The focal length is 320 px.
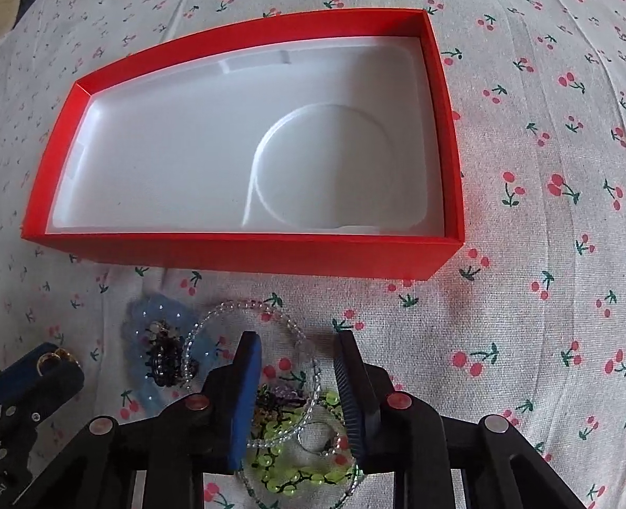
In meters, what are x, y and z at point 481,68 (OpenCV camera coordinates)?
(0.091, -0.098, 0.135)

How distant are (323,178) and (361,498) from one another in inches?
5.04

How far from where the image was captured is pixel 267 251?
0.309 ft

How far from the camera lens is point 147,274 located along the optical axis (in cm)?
15.1

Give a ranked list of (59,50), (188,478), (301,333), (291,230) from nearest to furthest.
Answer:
(188,478) → (291,230) → (301,333) → (59,50)

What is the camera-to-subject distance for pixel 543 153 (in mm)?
121

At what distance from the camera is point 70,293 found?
156 mm

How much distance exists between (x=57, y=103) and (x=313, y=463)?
33.4 centimetres

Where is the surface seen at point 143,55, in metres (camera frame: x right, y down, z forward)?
(-0.078, -0.094, 0.116)

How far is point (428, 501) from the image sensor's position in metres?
0.045

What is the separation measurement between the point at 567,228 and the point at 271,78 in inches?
5.60

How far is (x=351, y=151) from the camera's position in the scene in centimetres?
10.6

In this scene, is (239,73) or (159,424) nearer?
(159,424)

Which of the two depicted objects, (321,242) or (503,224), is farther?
(503,224)

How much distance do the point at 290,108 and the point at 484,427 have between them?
0.399 ft

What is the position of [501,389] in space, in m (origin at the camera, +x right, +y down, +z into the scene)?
(0.076, 0.053, 0.106)

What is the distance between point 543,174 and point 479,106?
0.045 meters

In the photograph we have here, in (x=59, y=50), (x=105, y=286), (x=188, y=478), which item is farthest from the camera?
(x=59, y=50)

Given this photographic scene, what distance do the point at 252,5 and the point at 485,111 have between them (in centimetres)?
16.0

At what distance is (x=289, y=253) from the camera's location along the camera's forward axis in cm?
9.5

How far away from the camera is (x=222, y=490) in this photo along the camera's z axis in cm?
11.9

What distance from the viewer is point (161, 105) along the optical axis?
0.127m

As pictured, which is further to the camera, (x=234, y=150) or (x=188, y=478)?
(x=234, y=150)
